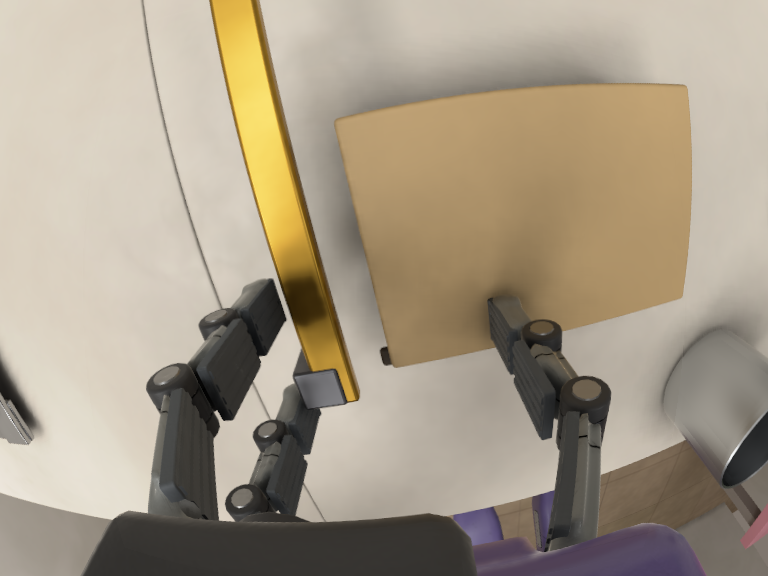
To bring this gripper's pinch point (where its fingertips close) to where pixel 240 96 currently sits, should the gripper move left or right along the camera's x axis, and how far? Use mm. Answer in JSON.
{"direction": "left", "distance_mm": 51}

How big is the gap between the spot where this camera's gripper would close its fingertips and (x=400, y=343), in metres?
0.015

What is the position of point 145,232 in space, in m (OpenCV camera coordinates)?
(-0.146, -0.034, 0.202)

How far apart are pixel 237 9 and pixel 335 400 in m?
0.155

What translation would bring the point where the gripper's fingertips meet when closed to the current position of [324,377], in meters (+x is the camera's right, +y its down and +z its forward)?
(-0.027, 0.009, 0.000)

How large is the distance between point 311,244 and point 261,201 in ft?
0.076

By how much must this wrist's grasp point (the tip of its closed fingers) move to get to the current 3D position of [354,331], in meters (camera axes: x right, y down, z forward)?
(-0.021, -0.001, 0.077)

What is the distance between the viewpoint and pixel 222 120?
0.180 meters

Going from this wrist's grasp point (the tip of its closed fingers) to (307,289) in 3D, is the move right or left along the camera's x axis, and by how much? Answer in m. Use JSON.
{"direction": "left", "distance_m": 0.031}

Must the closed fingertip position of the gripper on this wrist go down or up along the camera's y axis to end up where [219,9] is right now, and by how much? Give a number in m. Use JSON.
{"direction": "up", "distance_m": 0.122}

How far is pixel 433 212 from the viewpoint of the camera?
143mm

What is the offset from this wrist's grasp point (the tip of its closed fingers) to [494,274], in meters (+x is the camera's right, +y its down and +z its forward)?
(0.042, -0.033, 0.002)

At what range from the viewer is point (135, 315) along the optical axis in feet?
0.732

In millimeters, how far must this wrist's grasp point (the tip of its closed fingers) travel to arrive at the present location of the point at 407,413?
118

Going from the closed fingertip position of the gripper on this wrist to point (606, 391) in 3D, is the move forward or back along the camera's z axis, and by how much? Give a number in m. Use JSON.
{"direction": "back", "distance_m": 0.062}

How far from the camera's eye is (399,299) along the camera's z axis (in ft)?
0.517

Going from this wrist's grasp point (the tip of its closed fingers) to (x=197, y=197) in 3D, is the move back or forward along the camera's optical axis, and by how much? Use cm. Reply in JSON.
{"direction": "forward", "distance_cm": 4.4}

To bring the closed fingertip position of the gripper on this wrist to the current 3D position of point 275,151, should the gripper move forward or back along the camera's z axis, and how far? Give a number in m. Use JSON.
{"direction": "back", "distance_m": 0.033}

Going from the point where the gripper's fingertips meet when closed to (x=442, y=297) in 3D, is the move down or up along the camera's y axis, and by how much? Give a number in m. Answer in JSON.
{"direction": "up", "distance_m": 0.023}
